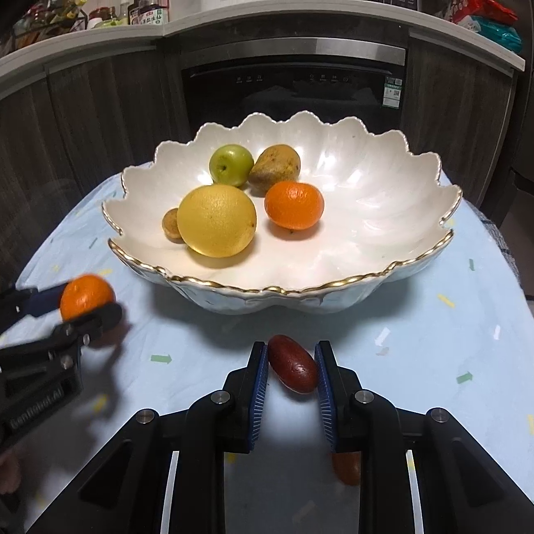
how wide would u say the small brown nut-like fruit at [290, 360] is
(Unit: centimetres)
1.7 cm.
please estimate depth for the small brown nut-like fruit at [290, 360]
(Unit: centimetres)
10.8 cm.
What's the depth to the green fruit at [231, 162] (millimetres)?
233 mm.
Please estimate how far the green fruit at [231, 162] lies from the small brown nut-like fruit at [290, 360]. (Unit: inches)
8.3 in.
